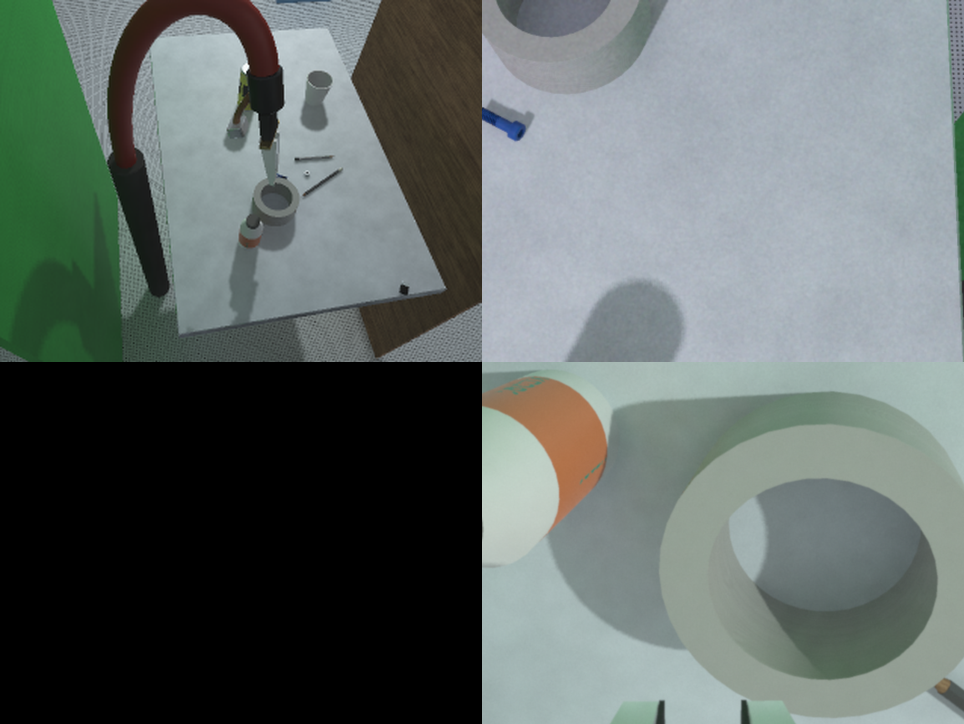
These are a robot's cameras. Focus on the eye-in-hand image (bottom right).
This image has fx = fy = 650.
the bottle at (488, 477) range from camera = 7 inches.
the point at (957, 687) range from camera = 11 inches.
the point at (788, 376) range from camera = 9 inches.
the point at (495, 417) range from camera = 7 inches.
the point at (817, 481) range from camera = 10 inches.
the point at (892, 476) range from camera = 8 inches.
